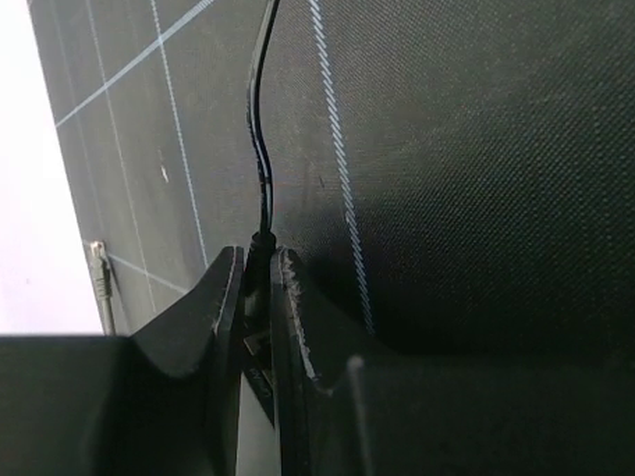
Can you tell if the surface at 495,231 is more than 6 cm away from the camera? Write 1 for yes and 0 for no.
1
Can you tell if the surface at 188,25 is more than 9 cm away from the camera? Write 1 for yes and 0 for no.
1
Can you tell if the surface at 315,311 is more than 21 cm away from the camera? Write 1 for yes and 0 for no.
0
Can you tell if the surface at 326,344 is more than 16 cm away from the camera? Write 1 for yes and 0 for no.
0
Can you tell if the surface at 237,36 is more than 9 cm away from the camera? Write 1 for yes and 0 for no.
1
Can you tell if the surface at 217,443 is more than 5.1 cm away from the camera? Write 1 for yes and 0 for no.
1
